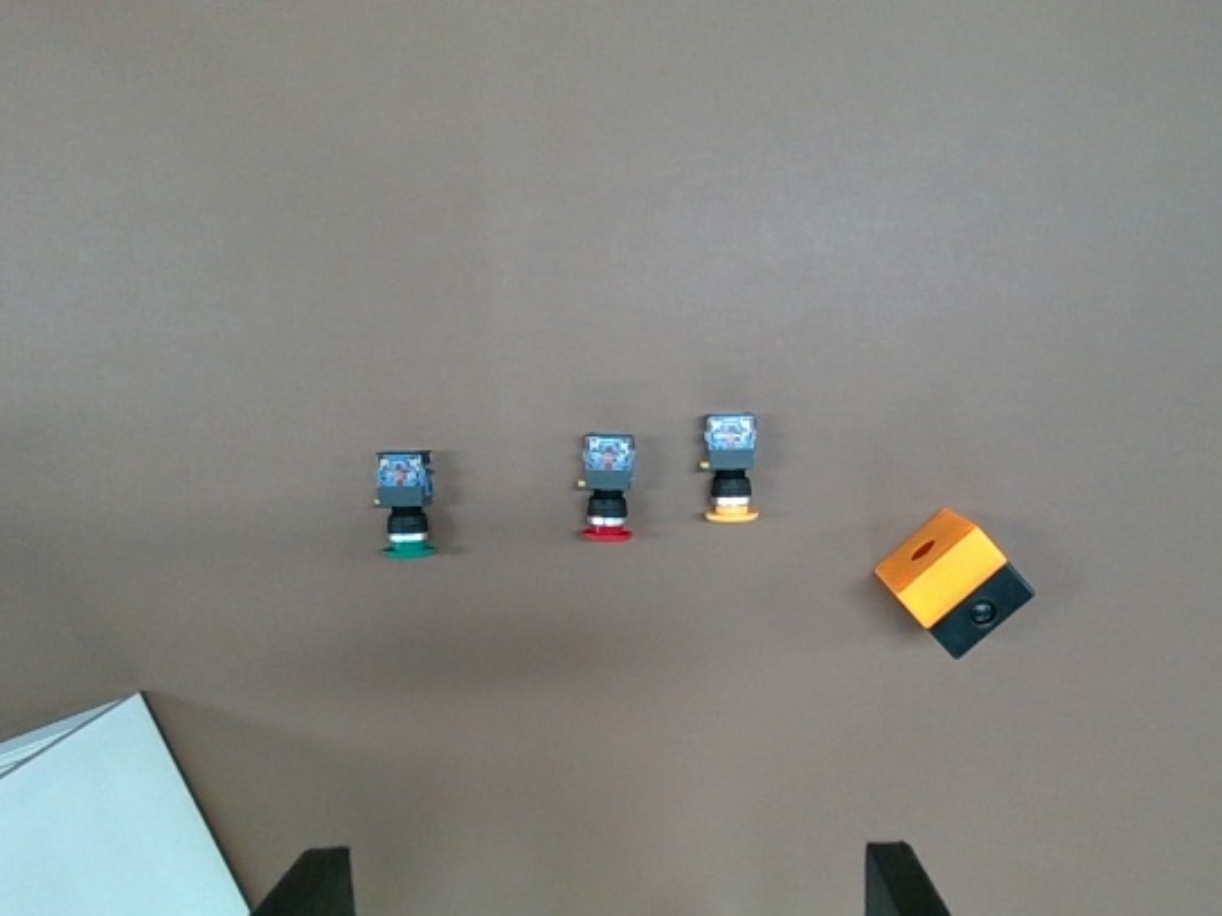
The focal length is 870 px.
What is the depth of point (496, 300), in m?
0.627
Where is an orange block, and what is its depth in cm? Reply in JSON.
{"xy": [948, 557], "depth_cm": 58.7}
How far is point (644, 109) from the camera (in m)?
0.596
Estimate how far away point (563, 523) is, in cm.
66.1
